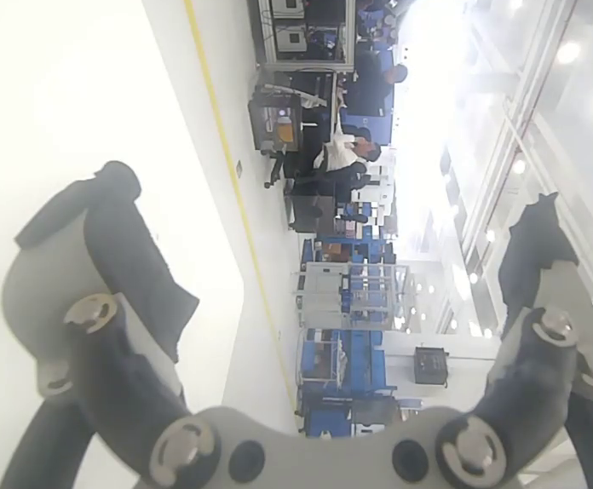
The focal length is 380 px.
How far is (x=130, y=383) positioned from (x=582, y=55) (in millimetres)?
6133

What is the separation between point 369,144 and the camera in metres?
4.00

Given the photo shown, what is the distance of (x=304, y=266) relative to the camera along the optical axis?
5980 millimetres

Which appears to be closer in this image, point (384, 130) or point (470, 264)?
point (384, 130)

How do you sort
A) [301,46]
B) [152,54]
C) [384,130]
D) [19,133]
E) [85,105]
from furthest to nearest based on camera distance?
[384,130] → [301,46] → [152,54] → [85,105] → [19,133]

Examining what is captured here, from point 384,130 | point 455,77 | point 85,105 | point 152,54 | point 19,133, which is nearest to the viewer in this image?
point 19,133

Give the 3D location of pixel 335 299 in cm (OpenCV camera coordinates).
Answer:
(61.5, 75.4, 570.8)

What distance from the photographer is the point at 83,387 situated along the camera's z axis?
0.265 feet

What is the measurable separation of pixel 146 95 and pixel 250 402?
142.38 inches

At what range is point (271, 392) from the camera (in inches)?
178.17

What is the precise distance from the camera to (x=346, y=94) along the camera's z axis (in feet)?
11.16

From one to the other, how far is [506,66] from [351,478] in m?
6.95

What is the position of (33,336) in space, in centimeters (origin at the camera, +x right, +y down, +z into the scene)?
(-5.5, 1.8, 9.2)

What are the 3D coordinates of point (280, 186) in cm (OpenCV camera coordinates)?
(-15.5, -70.0, 438.7)

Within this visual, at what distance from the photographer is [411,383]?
19.256 feet

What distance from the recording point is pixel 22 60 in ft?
1.05

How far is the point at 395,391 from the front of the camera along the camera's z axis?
5.80 m

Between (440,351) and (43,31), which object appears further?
(440,351)

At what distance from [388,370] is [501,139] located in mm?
4100

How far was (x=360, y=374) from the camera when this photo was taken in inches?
222.55

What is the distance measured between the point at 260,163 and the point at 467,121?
14.101 feet

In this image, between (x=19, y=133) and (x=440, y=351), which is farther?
(x=440, y=351)

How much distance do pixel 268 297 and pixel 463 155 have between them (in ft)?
14.54
